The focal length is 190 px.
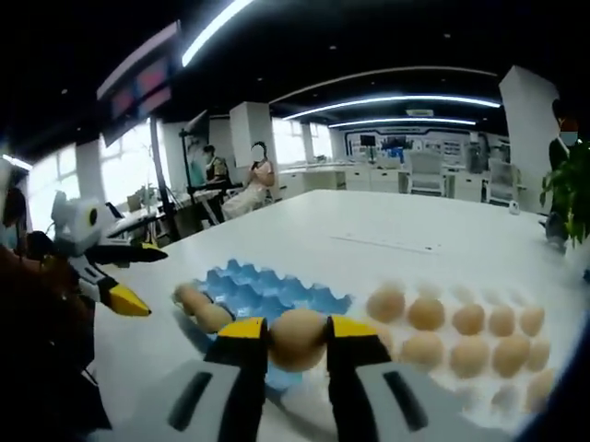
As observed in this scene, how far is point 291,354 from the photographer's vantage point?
8.9 centimetres

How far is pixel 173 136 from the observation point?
3.433 metres

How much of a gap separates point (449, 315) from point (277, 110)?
5.909 metres

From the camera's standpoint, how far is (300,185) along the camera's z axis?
3232mm

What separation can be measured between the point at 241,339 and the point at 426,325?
6.89 inches

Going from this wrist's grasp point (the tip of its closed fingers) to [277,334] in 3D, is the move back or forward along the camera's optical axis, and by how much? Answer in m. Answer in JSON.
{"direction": "back", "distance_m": 0.031}

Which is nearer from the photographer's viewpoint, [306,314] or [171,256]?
[306,314]

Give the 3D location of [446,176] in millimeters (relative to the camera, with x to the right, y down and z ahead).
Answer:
(1888, -654, 1859)

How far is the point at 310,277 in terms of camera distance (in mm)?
322

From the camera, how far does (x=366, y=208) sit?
678mm

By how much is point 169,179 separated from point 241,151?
1.786 metres

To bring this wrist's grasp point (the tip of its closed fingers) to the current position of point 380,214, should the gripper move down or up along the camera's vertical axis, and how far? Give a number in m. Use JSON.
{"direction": "up", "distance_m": 0.101}

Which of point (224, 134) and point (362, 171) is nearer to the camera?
point (362, 171)

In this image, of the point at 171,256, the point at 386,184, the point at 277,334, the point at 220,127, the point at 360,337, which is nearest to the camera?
the point at 360,337

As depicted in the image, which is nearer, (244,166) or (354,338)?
(354,338)

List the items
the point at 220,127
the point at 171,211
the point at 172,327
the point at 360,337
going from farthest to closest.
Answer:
1. the point at 220,127
2. the point at 171,211
3. the point at 172,327
4. the point at 360,337

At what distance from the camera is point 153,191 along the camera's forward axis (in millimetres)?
2360

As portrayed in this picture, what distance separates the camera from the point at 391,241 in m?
0.404

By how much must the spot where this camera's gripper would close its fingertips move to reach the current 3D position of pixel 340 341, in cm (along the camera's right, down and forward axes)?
(0.8, -0.4, -5.2)

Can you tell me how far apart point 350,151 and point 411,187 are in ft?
15.415

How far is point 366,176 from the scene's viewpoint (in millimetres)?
2440

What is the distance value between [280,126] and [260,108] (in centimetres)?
148.7

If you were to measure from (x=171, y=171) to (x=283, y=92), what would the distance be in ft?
10.219

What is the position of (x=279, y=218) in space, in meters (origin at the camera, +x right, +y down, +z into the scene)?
(-0.063, -0.032, 0.683)

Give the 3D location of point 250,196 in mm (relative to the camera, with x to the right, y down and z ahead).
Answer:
(-562, -371, 2236)

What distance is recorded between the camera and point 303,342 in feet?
0.311

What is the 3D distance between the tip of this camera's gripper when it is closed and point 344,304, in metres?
0.106
